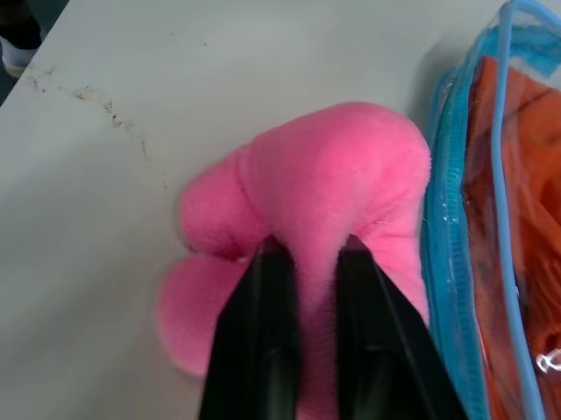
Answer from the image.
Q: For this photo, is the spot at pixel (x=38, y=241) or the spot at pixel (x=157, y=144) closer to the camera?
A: spot at pixel (x=38, y=241)
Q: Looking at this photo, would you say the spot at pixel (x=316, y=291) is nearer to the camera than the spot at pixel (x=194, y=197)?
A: Yes.
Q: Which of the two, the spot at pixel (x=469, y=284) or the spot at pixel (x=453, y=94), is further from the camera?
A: spot at pixel (x=453, y=94)
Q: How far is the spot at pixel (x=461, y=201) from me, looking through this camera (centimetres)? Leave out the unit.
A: 12.8
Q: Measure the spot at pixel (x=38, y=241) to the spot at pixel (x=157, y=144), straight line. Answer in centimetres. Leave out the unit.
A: 5.2
